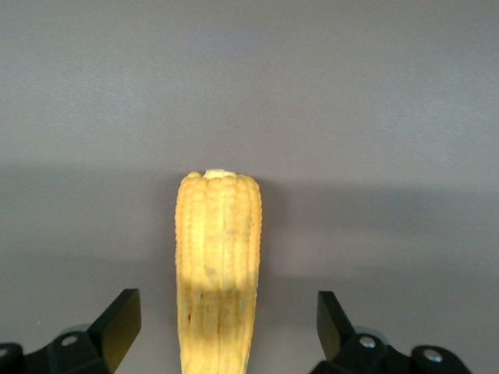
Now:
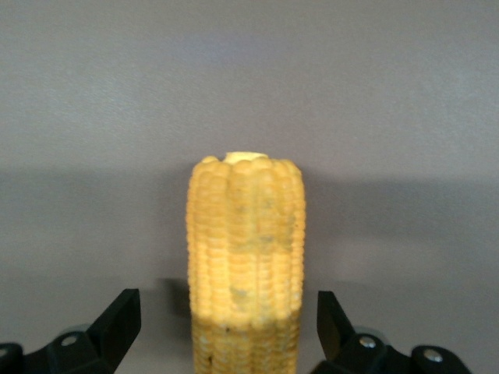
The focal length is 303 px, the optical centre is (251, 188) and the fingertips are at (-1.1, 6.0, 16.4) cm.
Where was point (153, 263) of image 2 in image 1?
[149, 248]
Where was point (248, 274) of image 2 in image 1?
[217, 257]
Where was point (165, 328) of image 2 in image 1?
[156, 296]
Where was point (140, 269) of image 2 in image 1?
[138, 253]
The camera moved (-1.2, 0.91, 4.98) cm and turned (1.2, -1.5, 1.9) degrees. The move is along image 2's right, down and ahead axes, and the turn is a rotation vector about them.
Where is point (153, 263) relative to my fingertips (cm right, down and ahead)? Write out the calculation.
Same point in image 1: (149, 248)
Lens distortion: small
Without the rotation = (149, 248) rotated by (-1.2, 1.5, -1.9) degrees = (159, 257)
Disparity in x = 159 - 153 = 6 px, too small to triangulate
Depth by eye ≈ 16.2 cm
Right of the camera = (x - centre x) · depth / focal length = (153 - 251) · 16.2 / 303 = -5.2 cm
Down from the camera = (y - centre y) · depth / focal length = (263 - 188) · 16.2 / 303 = 4.0 cm
Offset = (right, down, depth) - fingertips = (-5.2, 4.0, 16.2) - (-1.1, 6.0, 16.4) = (-4.1, -2.0, -0.2) cm
Between the fingers? no
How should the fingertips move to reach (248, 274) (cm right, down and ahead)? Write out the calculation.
Same point in image 1: (217, 257)
Lens distortion: small
Without the rotation = (217, 257) rotated by (-1.2, 1.5, -1.9) degrees = (227, 264)
Disparity in x = 227 - 248 = -21 px
Pixels from centre = 227 - 251 = -24 px
Depth = (focal length · move right - pixels from centre · move ahead) / disparity = (303 · (-1.2) - (-24) · 4.98) / (-21) = (-363.6 - (-119.52)) / (-21) = -244.08 / (-21) = 11.6 cm
Right of the camera = (x - centre x) · depth / focal length = (248 - 251) · 11.6 / 303 = -0.1 cm
Down from the camera = (y - centre y) · depth / focal length = (274 - 188) · 11.6 / 303 = 3.3 cm
Offset = (right, down, depth) - fingertips = (-0.1, 3.3, 11.6) - (-1.1, 6.0, 16.4) = (1.0, -2.7, -4.8) cm
Between the fingers? no
